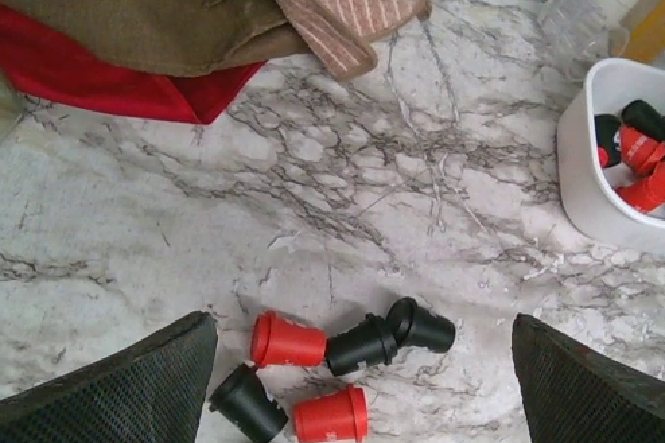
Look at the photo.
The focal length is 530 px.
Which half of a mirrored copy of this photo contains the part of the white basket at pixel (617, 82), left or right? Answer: left
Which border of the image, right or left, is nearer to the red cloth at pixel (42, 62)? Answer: left
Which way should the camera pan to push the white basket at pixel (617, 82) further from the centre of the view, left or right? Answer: left
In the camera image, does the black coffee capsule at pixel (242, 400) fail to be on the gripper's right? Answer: yes
